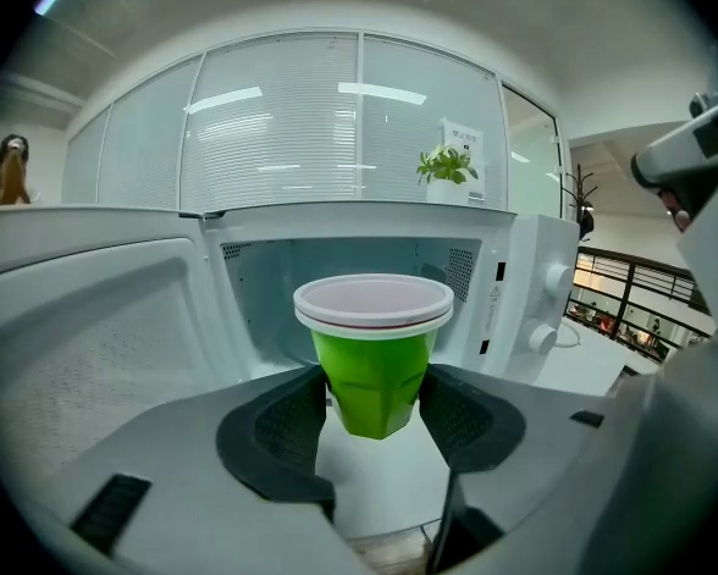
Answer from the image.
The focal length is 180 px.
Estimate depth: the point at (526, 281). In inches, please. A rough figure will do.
7 in
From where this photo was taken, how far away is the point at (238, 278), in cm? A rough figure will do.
23 cm
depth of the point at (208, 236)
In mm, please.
168 mm
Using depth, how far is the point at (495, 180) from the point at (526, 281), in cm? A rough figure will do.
161 cm
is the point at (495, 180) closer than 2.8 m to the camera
yes
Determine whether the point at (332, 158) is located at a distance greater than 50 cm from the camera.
yes
